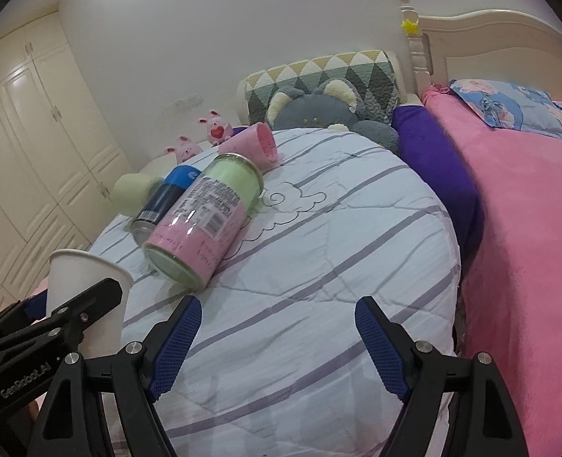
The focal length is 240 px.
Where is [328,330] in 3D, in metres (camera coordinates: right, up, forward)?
(0.030, -0.063, 0.138)

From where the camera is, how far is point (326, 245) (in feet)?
0.625

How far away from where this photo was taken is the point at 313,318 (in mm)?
148

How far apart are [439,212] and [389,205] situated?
0.054m

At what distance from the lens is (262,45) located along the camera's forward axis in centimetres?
90.9

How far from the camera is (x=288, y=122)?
2.749ft

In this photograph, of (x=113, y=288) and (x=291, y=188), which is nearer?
(x=113, y=288)

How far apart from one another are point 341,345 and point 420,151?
1.840 feet

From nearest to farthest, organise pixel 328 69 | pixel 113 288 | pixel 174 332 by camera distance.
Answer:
pixel 174 332 < pixel 113 288 < pixel 328 69

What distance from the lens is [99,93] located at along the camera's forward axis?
51.00 inches

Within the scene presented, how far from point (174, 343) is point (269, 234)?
153mm

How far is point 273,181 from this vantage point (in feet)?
0.959

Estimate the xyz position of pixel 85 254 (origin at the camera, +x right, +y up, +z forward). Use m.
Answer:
(-0.123, -0.015, 0.112)

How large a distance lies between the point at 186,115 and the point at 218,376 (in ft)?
5.136

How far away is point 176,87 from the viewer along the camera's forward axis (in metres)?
1.190

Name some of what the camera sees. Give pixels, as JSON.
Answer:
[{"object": "pink bed", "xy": [533, 243]}]

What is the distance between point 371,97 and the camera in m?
0.771

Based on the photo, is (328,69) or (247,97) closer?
(328,69)
